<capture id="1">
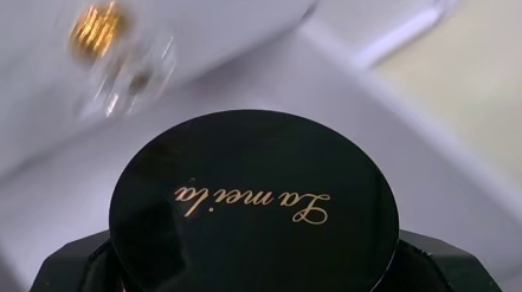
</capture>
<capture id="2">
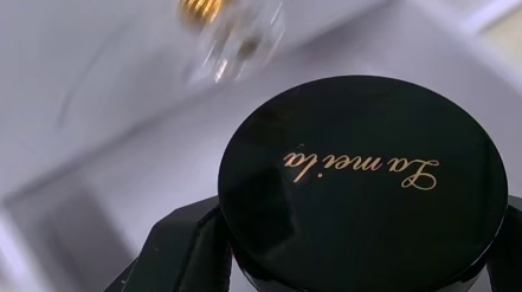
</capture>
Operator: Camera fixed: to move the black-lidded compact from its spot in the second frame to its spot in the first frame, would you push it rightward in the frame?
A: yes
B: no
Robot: B
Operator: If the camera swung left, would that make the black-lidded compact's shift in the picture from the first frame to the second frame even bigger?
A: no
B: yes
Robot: B
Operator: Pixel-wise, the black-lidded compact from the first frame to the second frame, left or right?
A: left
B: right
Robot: B
